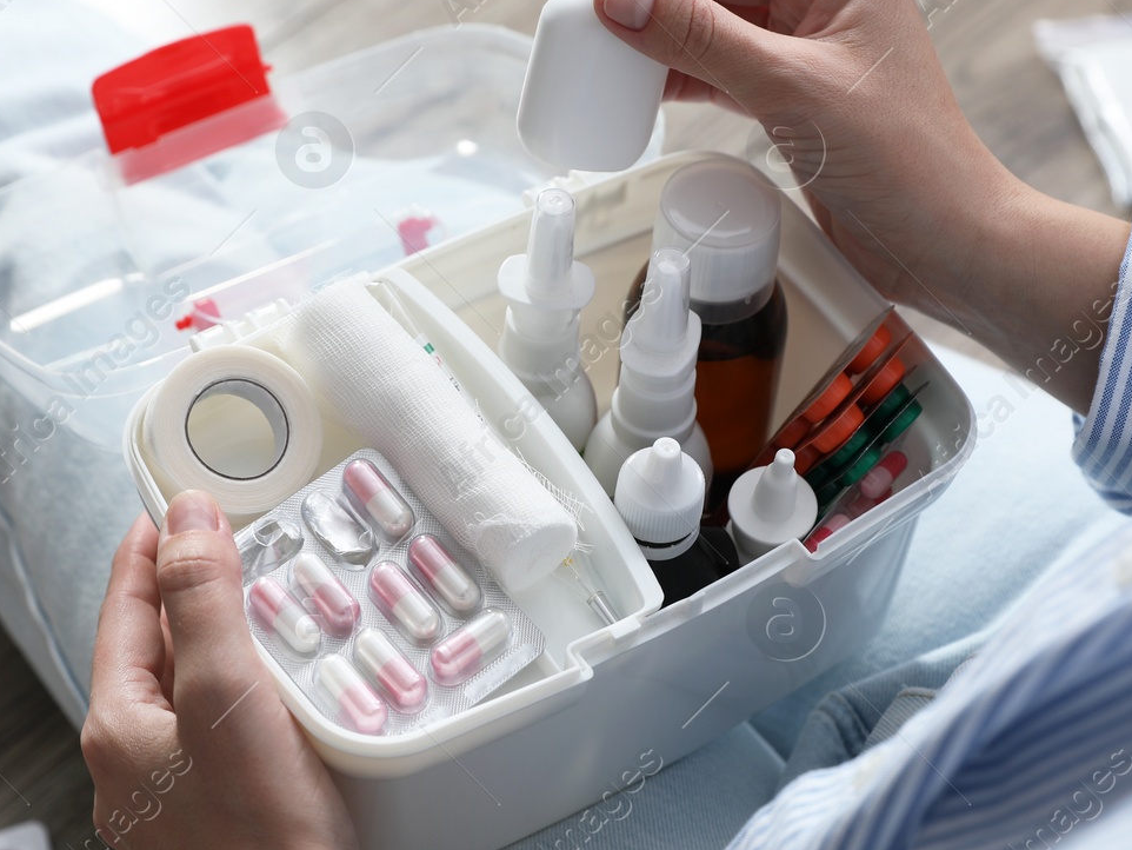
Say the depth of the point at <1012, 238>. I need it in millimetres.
Approx. 540 mm.
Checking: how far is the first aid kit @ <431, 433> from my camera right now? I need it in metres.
Approx. 0.441 m.
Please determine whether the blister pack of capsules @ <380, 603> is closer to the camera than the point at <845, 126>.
Yep.
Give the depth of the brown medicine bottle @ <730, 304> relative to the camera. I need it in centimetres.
Approx. 46.2 cm.
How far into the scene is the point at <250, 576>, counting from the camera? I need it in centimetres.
Approx. 44.2 cm.
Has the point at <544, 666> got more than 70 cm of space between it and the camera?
Nope.
